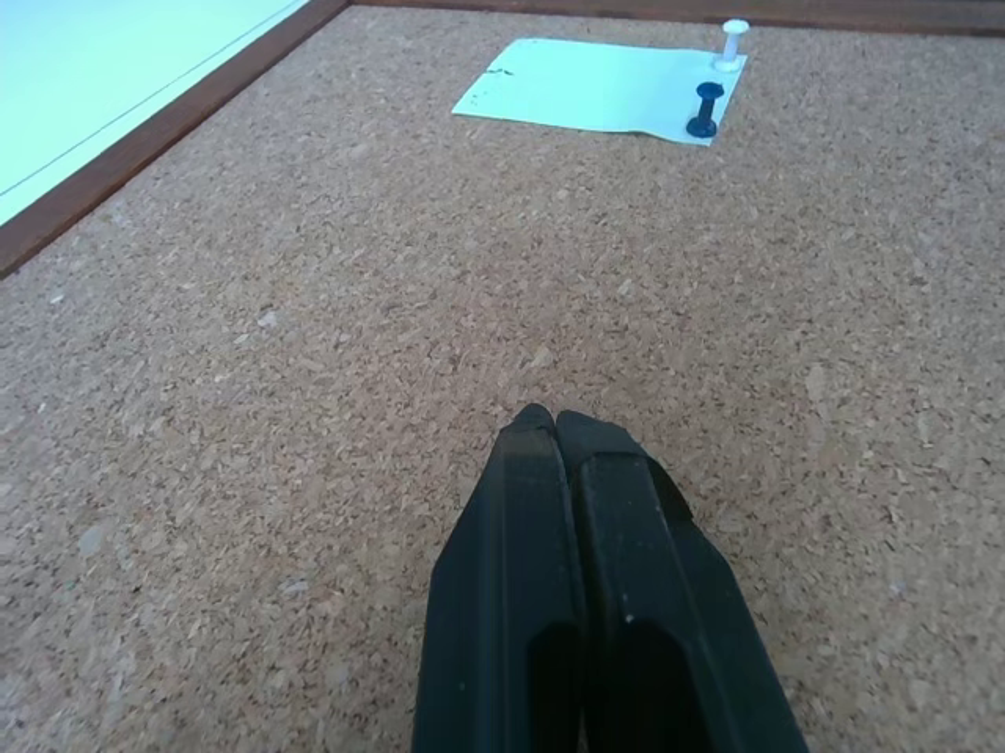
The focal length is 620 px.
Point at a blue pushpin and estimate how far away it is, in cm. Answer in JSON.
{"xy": [699, 126], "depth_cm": 16.2}
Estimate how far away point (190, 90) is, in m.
0.209
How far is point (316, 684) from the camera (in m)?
0.087
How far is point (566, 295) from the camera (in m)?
0.130
